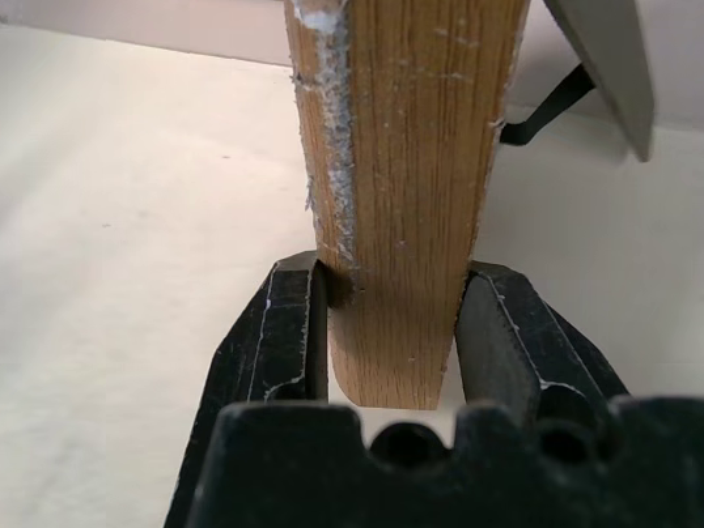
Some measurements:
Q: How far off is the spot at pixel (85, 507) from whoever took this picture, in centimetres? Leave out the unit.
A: 15.7
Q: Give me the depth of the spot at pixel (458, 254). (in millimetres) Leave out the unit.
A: 84
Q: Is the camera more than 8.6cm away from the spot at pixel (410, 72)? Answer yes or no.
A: no
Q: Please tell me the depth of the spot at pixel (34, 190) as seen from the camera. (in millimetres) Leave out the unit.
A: 264
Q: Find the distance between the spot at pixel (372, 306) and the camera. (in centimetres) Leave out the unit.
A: 9.6
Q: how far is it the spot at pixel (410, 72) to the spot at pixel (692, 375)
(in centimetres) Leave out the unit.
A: 10.4
